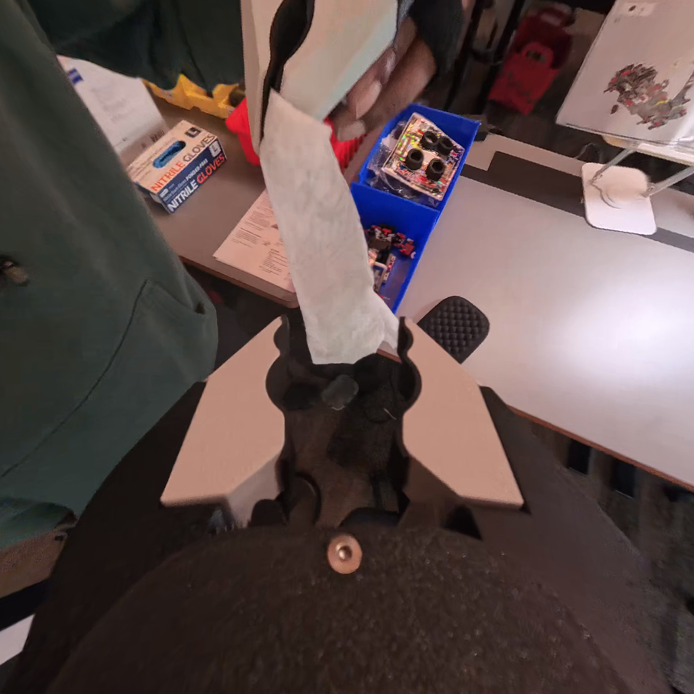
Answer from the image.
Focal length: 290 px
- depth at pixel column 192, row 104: 81.2 centimeters
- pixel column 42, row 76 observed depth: 20.6 centimeters
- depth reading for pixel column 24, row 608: 24.4 centimeters
